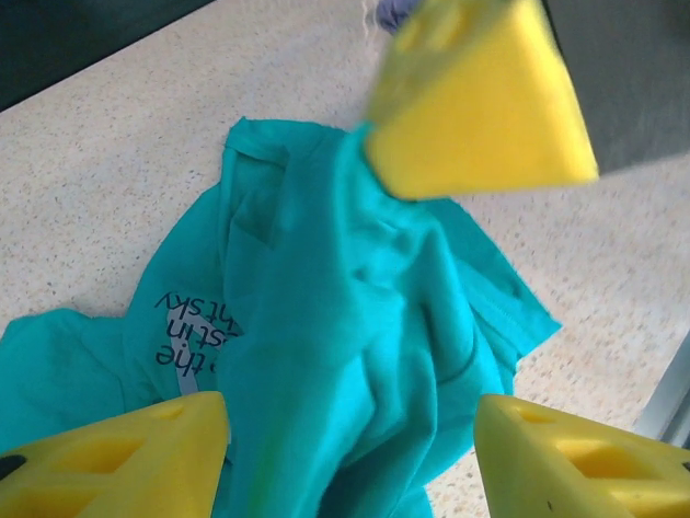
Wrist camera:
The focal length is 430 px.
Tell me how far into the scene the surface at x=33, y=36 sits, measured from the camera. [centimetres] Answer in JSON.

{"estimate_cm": 49.1}

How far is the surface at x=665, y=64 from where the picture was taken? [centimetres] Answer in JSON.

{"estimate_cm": 6.8}

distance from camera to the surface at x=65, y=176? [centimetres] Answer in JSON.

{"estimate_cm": 44.9}

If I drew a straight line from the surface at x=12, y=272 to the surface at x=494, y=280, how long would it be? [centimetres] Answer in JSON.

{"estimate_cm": 43.5}

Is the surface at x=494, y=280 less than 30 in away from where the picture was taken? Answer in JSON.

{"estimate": true}

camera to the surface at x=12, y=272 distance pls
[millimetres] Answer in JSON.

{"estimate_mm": 389}

